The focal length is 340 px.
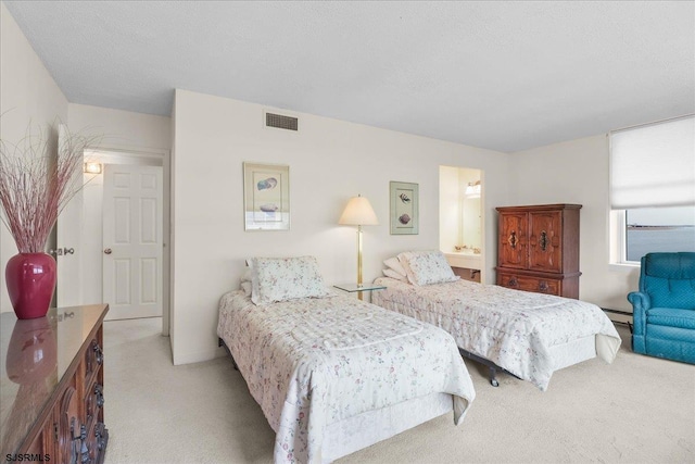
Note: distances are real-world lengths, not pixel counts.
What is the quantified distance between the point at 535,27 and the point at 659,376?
2878mm

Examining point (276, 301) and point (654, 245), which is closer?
point (276, 301)

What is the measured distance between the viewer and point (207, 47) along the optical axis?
2281 mm

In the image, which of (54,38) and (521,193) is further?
(521,193)

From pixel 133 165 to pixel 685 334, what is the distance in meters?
6.25

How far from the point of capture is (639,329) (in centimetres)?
323

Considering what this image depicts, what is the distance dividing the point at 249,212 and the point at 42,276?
1839 millimetres

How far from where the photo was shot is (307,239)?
3.64 meters

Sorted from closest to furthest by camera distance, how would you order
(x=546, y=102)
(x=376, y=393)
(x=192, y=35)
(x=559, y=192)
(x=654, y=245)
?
(x=376, y=393), (x=192, y=35), (x=546, y=102), (x=654, y=245), (x=559, y=192)

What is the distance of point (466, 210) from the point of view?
6.09m

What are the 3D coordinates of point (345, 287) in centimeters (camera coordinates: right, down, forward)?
(-2, 57, 353)

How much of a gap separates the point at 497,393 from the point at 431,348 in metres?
0.99

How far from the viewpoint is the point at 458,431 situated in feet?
6.72

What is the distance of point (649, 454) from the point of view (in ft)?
6.04

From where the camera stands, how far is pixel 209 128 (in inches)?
123

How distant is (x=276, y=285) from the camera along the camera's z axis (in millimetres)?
2896

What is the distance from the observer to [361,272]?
12.4 feet

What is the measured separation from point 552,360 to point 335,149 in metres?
2.80

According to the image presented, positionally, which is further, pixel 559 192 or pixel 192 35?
pixel 559 192

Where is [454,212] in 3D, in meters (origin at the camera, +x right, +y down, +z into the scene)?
(1.91, -0.35, 6.13)

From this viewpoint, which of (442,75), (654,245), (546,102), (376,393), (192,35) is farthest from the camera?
(654,245)

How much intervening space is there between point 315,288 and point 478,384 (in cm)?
153

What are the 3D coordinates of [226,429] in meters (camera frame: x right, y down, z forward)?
(-0.73, 1.20, 2.07)
